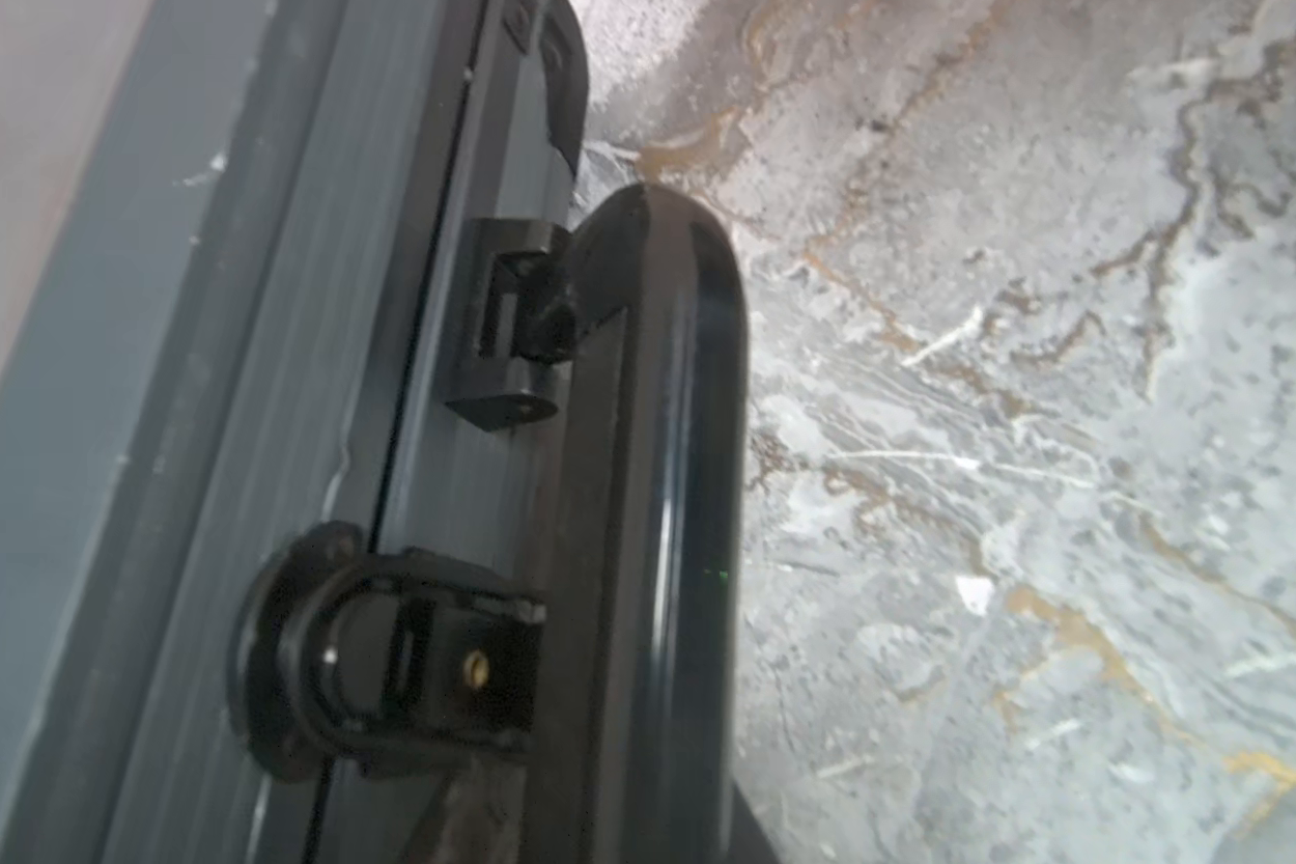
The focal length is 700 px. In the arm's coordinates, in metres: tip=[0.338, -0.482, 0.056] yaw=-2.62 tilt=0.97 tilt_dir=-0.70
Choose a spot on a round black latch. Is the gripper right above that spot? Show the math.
Round black latch: pixel (385, 663)
Where the gripper would land: (688, 769)
Offset right in the picture ≈ -0.019 m
Offset up in the picture ≈ 0.015 m
Picture right, in the arm's axes = (cos(yaw), sin(yaw)) = (cos(-2.62), sin(-2.62)) = (-0.867, -0.498)
Picture up, in the arm's axes = (-sin(yaw), cos(yaw)) = (0.498, -0.867)
Move = offset right * picture right + offset up * picture up = -0.019 * (-0.867, -0.498) + 0.015 * (0.498, -0.867) = (0.024, -0.004) m
New position = tip + move = (0.338, -0.482) + (0.024, -0.004) = (0.362, -0.486) m
Length of the move = sqrt(0.024^2 + (-0.004)^2) = 0.024 m
Lined up (within 0.02 m)? 0.024 >= 0.02, so no
